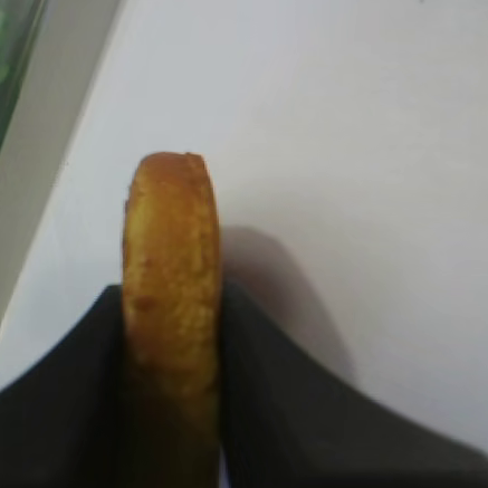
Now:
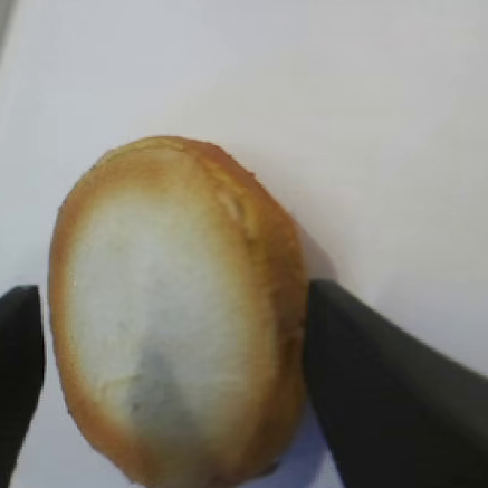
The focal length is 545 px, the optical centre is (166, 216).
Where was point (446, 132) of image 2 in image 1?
out of view
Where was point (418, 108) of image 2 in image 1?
out of view
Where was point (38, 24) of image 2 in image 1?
[141, 36]
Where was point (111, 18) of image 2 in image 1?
[224, 31]
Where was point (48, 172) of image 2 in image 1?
hidden
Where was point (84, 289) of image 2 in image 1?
hidden
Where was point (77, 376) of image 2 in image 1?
hidden
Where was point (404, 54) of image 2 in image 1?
out of view
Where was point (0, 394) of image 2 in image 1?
on the gripper
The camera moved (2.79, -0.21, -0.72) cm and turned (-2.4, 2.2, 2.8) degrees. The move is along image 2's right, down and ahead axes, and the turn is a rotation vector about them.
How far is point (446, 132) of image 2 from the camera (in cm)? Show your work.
Match in image 1: out of view, so can't triangulate
Depth by eye ≈ 13.1 cm
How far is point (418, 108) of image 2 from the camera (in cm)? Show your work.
Match in image 1: out of view, so can't triangulate
Depth by eye ≈ 13.4 cm
